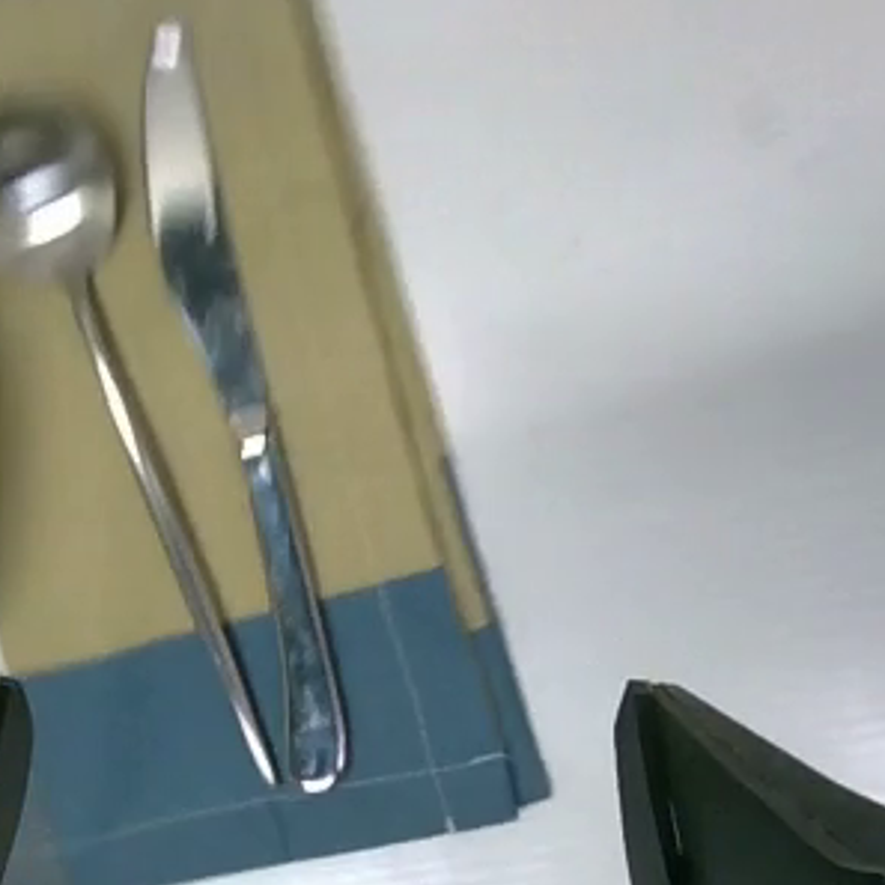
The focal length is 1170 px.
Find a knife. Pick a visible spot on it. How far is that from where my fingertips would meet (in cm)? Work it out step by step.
Where the fingertips would meet: pixel (317, 711), depth ≈ 14.9 cm
Knife: pixel (180, 183), depth ≈ 33.8 cm
Forward = object depth - fingertip depth = 33.8 - 14.9 = 18.9 cm
Right of the fingertips ≈ -4.7 cm
Down from the fingertips ≈ -12.8 cm
Distance = sqrt(forward^2 + right^2 + down^2) = sqrt(18.9^2 + (-4.7)^2 + (-12.8)^2) = 23.3 cm
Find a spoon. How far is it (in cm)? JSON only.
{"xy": [28, 180], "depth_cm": 33.6}
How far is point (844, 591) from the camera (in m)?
0.33
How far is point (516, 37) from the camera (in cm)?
31.8
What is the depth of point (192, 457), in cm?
35.2
